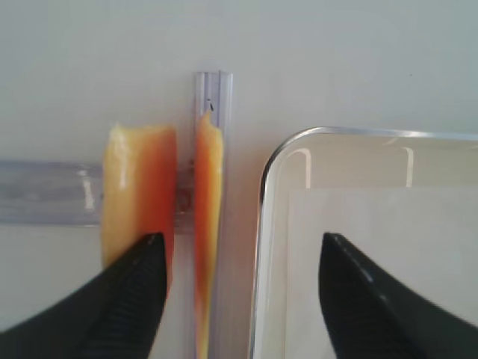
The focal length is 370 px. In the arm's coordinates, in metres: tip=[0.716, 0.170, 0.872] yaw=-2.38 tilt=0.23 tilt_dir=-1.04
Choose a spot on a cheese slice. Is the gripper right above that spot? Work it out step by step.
Cheese slice: at (210, 147)
Where the gripper would land: (232, 191)
Gap right in the image: about -0.010 m
Gap up in the image: about 0.034 m
Image right, in the arm's axes = (cos(yaw), sin(yaw)) = (cos(-2.38), sin(-2.38)) = (-0.724, -0.690)
Image up, in the arm's axes = (-sin(yaw), cos(yaw)) = (0.690, -0.724)
Move = gap right * image right + gap up * image up = -0.010 * (-0.724, -0.690) + 0.034 * (0.690, -0.724) = (0.031, -0.018) m
Goal = tip + move = (0.716, 0.170) + (0.031, -0.018) = (0.747, 0.152) m
Length of the move = sqrt(0.031^2 + (-0.018)^2) = 0.036 m
Lined up (within 0.02 m)? 0.036 >= 0.02, so no
